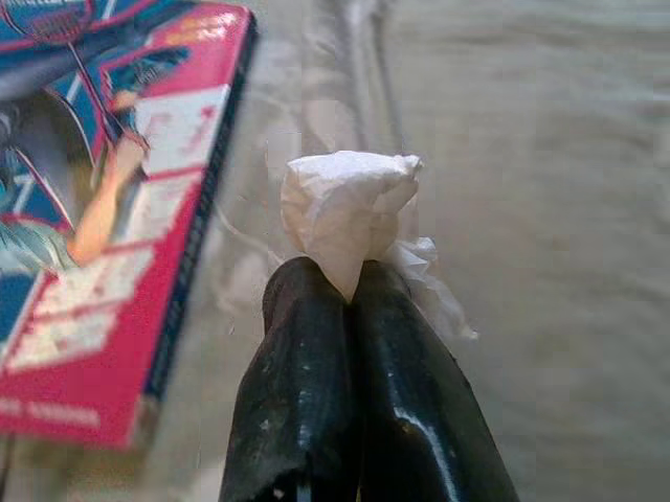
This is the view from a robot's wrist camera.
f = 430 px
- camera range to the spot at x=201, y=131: 7.3 in.
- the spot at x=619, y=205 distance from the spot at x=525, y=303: 2.8 in.
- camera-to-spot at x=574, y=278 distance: 7.1 in.
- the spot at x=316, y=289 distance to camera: 2.9 in.
